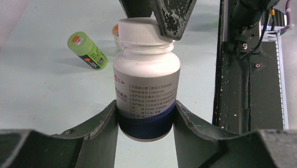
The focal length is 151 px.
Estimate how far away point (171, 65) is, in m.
0.103
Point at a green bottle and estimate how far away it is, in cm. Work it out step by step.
Position in the image: (87, 50)
Endpoints: (71, 35), (103, 67)
Apparent size = √((103 - 71)² + (67 - 35)²) = 45 px
Real size ≈ 11.2 cm
Depth = focal length · real size / apparent size = 151 · 11.2 / 45 = 37.6 cm
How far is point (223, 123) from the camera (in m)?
0.318
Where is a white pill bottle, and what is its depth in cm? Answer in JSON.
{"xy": [147, 87], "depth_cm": 10.1}
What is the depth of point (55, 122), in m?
0.391
